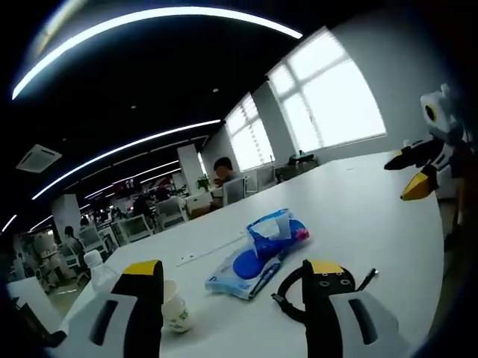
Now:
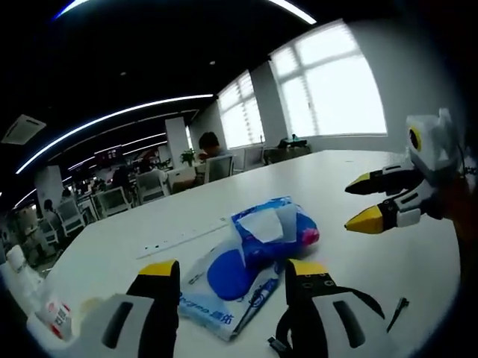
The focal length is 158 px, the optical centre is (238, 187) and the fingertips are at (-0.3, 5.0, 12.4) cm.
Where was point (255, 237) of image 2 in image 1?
[263, 236]
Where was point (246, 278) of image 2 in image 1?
[259, 264]
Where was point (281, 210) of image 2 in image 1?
[279, 218]
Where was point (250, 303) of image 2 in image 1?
[261, 277]
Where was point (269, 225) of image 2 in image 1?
[271, 228]
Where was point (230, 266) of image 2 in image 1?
[248, 259]
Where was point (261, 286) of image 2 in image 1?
[268, 268]
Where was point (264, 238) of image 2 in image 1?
[268, 236]
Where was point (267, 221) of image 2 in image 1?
[270, 226]
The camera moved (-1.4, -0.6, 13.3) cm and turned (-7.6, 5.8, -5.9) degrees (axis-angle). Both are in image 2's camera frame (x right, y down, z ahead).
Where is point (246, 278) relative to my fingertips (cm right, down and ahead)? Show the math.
Match in image 1: (259, 264)
Lens distortion: significant, but it mostly cancels in the depth
Without the rotation = (259, 264) rotated by (7.6, -5.8, 5.9) degrees = (236, 240)
Shift in y = 240 - 278 = -38 px
Pixels from centre = 240 - 187 = 53 px
Depth = (focal length * move down - pixels from centre * move ahead) / shift = (158 * (-0.6) - 53 * 13.3) / (-38) = (-94.8 - 704.9) / (-38) = -799.7 / (-38) = 21.0 cm
Right of the camera: about 1.3 cm
Down from the camera: about 13.8 cm
Offset = (right, down, depth) - fingertips = (1.3, 13.8, 21.0) - (-0.3, 5.0, 12.4) = (1.6, 8.8, 8.6) cm
Is that point where the fingertips would close? no
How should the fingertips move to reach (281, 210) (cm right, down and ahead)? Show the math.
Match in image 1: (279, 218)
Lens distortion: small
Without the rotation = (279, 218) rotated by (7.6, -5.8, 5.9) degrees = (260, 199)
Shift in x = 260 - 281 = -21 px
Pixels from centre = 260 - 238 = 22 px
Depth = (focal length * move right - pixels from centre * move ahead) / shift = (158 * (-1.4) - 22 * 13.3) / (-21) = (-221.2 - 292.6) / (-21) = -513.8 / (-21) = 24.5 cm
Right of the camera: about 7.0 cm
Down from the camera: about 3.7 cm
Offset = (right, down, depth) - fingertips = (7.0, 3.7, 24.5) - (-0.3, 5.0, 12.4) = (7.3, -1.3, 12.1) cm
Is that point where the fingertips would close? no
